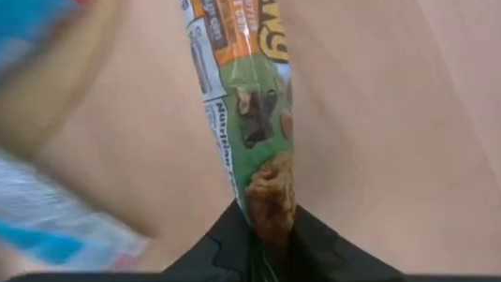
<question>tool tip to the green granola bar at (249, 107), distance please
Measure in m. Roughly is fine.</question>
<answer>Approx. 0.05 metres</answer>
